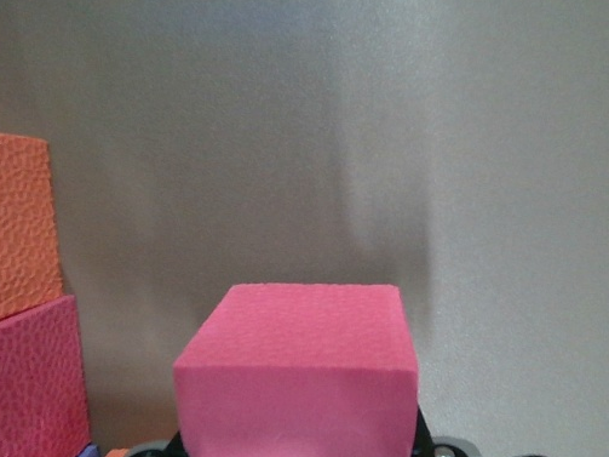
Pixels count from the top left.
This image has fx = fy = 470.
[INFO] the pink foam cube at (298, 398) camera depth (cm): 11
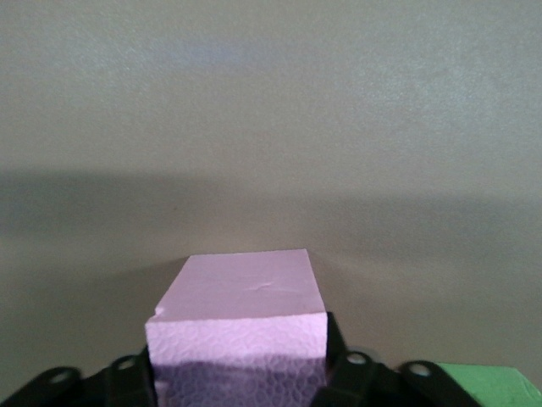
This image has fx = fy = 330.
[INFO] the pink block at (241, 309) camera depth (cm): 12
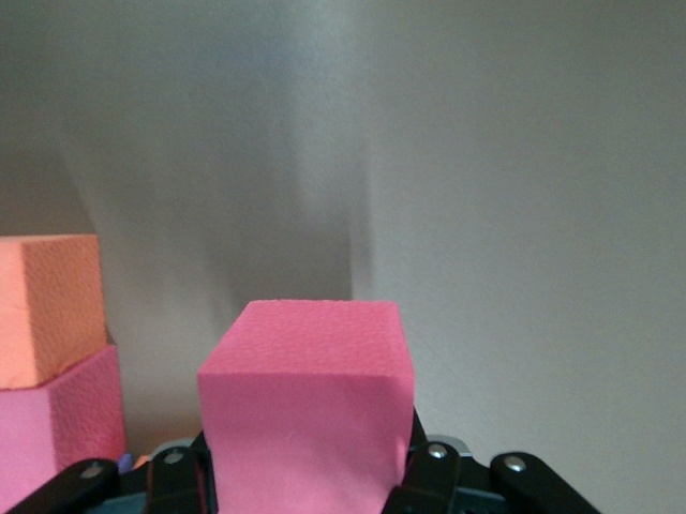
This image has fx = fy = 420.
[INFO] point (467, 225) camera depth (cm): 24
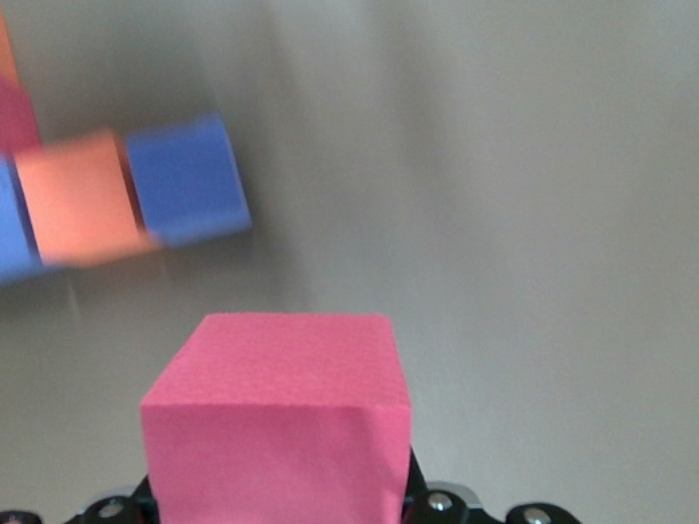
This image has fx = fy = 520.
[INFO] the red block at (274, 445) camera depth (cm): 11
